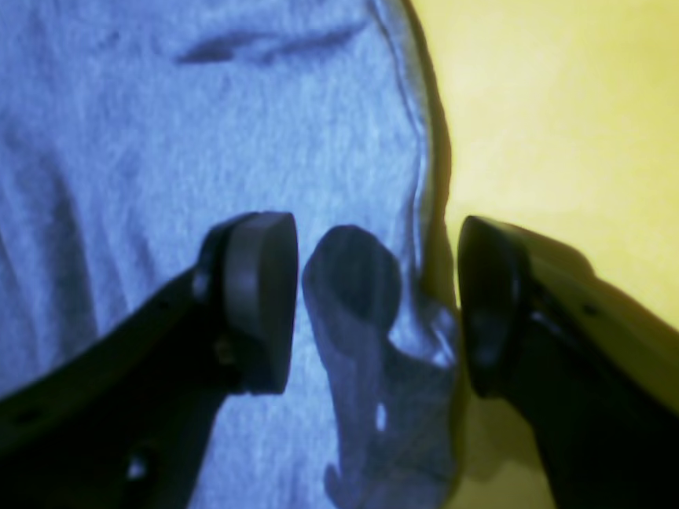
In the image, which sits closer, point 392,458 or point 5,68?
point 392,458

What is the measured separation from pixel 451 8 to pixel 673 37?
0.193 feet

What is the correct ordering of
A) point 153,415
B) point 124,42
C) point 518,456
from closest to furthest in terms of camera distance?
point 153,415, point 518,456, point 124,42

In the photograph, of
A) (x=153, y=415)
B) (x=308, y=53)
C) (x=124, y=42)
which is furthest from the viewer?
(x=124, y=42)

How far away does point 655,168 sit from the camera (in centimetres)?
9.5

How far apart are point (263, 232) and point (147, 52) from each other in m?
0.17

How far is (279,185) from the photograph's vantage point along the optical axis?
15.1cm

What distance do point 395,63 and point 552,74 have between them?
4.7 cm

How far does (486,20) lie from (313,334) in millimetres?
107

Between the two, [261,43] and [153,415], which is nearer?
[153,415]

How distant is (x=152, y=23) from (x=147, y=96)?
0.03m

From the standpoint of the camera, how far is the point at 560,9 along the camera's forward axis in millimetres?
108

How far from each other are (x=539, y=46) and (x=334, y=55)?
0.07 metres

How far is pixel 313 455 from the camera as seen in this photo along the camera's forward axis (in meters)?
0.15

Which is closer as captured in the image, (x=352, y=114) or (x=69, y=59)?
(x=352, y=114)

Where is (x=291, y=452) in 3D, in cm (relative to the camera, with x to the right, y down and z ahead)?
(-1.7, 7.1, 15.5)

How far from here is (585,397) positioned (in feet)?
0.21

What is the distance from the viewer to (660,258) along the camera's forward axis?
0.304 feet

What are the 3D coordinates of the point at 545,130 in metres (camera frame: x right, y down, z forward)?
(0.054, -0.032, 0.109)

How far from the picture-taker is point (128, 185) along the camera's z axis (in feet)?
0.68

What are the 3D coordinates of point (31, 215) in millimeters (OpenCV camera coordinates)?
(-173, -22, 255)

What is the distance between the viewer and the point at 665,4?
0.315ft

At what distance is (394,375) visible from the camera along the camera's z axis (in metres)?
0.12
